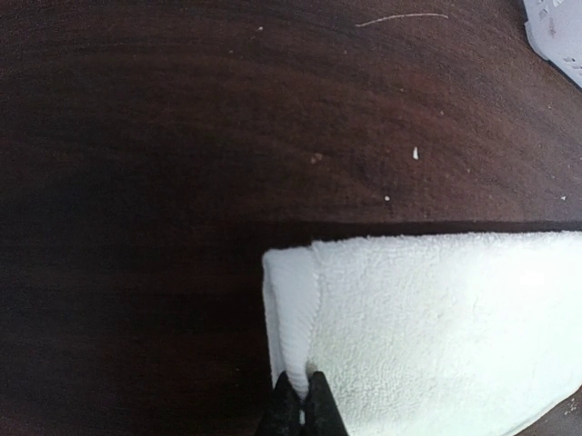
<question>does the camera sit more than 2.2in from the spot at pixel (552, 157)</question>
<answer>yes</answer>
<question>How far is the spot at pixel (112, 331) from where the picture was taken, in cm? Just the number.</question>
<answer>8.2</answer>
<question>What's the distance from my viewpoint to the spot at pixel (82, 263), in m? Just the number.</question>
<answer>0.079</answer>
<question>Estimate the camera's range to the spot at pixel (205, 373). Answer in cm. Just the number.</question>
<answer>9.0</answer>
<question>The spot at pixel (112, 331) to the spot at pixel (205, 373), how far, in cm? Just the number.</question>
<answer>3.4</answer>
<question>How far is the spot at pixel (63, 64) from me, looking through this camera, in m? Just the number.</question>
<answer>0.072</answer>
